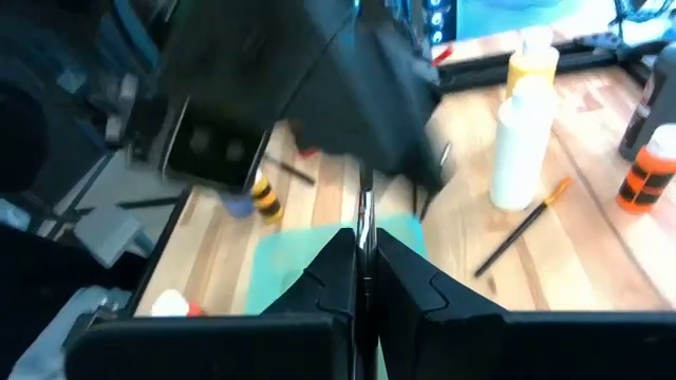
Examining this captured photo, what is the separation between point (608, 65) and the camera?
1.829 ft

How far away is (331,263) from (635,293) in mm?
388

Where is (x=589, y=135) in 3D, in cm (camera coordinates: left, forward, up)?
(-35.1, 47.0, 7.1)

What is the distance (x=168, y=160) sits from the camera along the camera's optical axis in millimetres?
152

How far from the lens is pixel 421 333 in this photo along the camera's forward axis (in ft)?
0.200

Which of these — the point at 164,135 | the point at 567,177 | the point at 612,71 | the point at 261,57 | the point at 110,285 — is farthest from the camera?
the point at 110,285

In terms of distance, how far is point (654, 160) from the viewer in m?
0.334

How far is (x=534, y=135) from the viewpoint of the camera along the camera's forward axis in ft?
1.093

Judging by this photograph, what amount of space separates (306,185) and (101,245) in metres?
0.434

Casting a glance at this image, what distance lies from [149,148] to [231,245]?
364 millimetres

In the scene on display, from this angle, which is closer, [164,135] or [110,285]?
[164,135]

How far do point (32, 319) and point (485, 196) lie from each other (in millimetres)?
782

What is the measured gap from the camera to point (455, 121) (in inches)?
21.99

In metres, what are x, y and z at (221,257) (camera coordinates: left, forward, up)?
(0.162, 0.483, -0.098)

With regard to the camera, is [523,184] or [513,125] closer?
[513,125]

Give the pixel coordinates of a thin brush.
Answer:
(364,211)

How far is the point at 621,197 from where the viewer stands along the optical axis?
383mm

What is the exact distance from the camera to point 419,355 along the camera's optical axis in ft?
0.206
